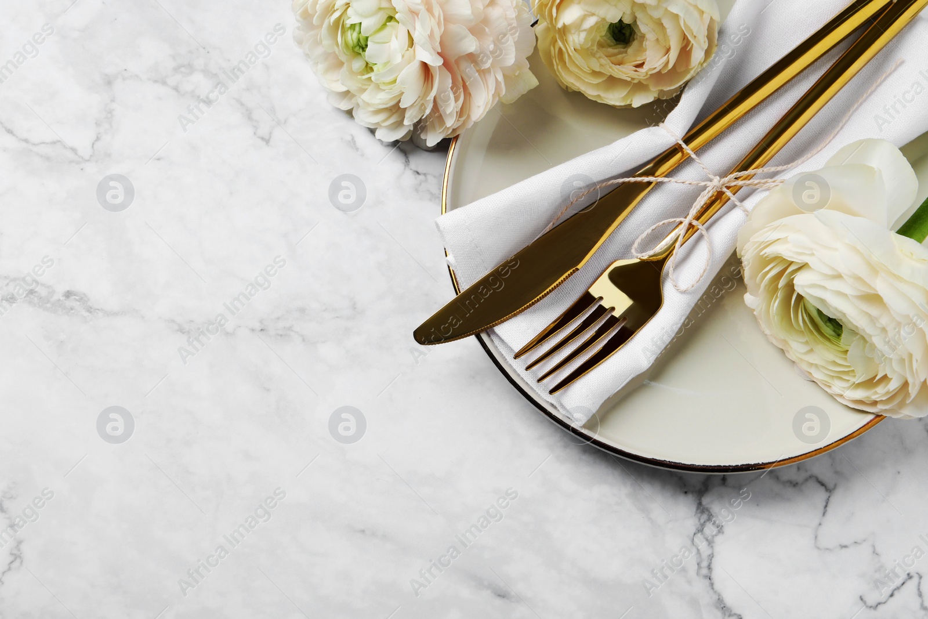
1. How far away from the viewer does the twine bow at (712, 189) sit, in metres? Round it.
roughly 0.35 m
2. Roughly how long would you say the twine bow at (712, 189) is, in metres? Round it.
roughly 0.17 m
